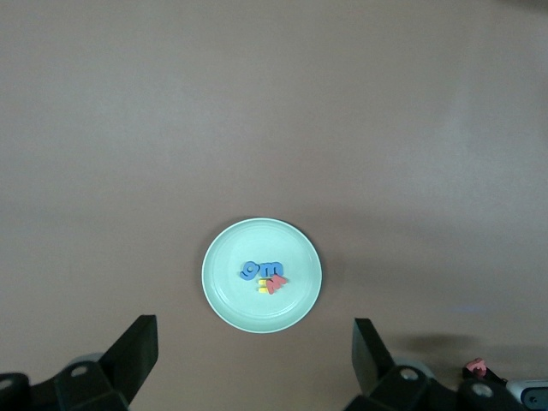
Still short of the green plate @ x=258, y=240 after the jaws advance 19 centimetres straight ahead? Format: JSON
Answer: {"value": true}
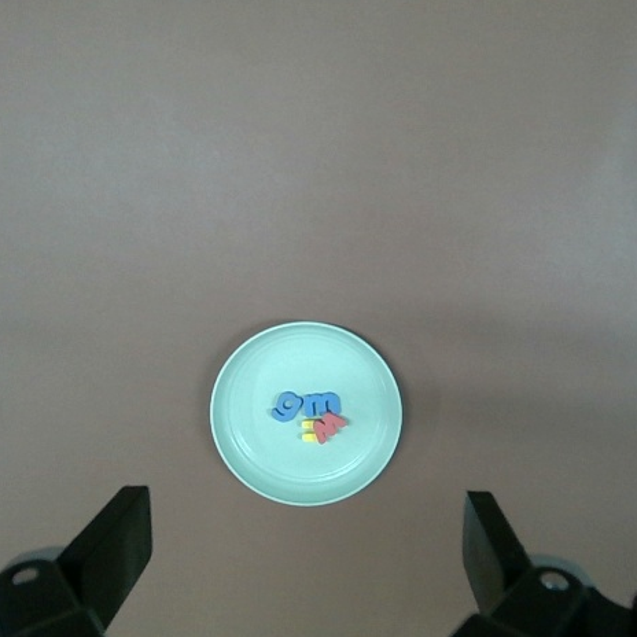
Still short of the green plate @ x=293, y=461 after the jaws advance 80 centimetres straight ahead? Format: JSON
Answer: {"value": false}
